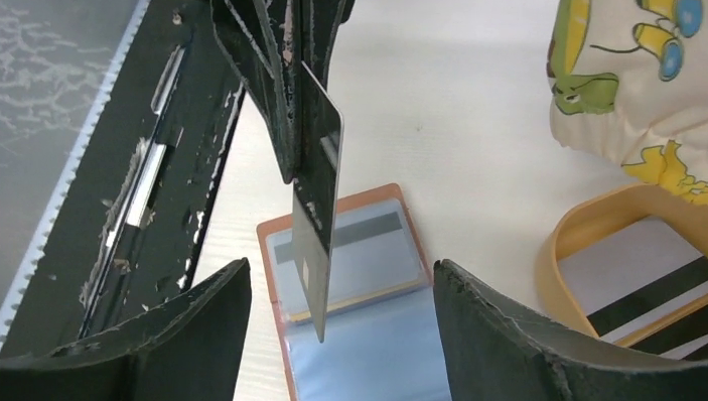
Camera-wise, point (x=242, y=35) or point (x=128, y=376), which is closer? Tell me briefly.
Weighing point (x=242, y=35) against point (x=128, y=376) for camera distance, the nearer is point (x=128, y=376).

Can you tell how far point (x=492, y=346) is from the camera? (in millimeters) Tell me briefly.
From where the picture was taken, point (x=492, y=346) is about 88 mm away.

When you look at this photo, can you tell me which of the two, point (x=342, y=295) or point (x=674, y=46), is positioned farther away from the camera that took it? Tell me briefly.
Depth comparison of point (x=342, y=295) and point (x=674, y=46): the farther is point (x=342, y=295).

